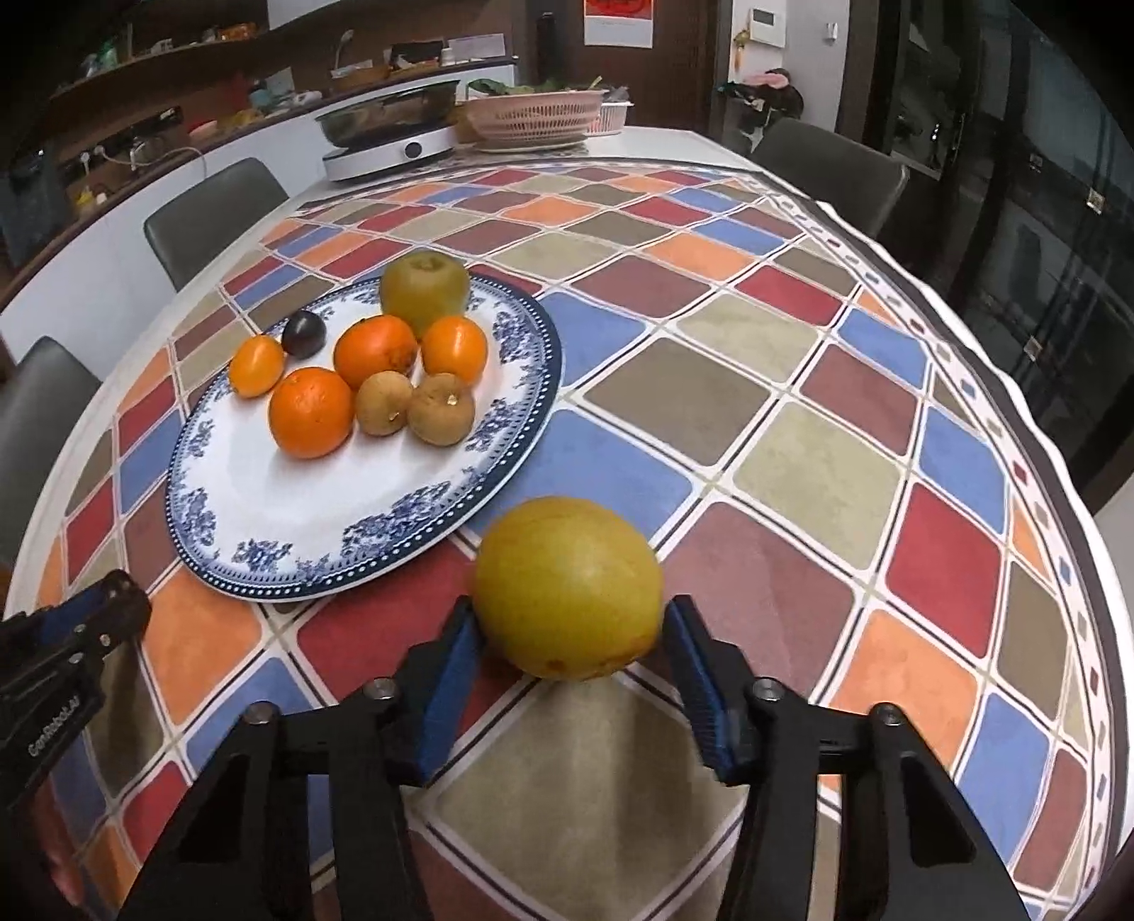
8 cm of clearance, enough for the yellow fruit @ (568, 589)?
yes
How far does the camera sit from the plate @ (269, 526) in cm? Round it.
15
